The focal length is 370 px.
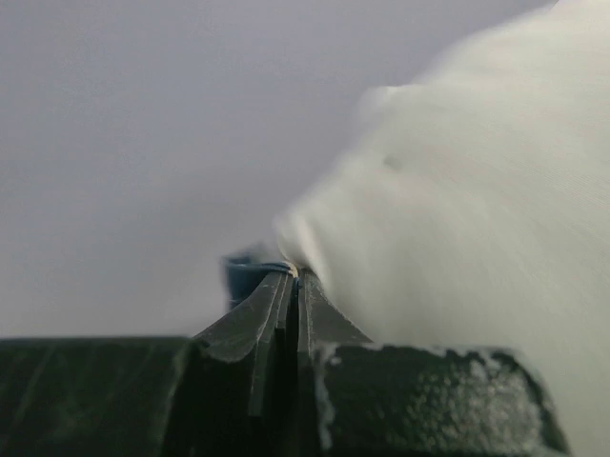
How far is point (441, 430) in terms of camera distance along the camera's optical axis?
30mm

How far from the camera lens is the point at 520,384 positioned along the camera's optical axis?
0.032 meters

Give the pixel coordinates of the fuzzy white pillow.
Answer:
[457,190]

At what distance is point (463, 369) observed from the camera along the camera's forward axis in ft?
0.108

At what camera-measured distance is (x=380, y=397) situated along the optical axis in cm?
3.2

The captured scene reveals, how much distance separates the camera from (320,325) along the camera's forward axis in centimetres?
8.6

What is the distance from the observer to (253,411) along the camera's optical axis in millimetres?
62

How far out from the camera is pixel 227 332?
0.081 meters

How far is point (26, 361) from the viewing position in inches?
1.32

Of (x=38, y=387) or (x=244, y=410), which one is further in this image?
(x=244, y=410)

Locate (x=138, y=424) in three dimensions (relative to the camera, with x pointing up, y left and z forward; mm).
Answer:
(-16, 14, 30)

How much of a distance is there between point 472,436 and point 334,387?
1.2 cm

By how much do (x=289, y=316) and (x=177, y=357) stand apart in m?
0.076

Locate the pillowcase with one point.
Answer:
(438,219)

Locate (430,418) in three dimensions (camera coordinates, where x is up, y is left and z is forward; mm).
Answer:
(-15, -10, 30)

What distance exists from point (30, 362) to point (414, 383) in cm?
3.5

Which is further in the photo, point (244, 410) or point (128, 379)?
point (244, 410)
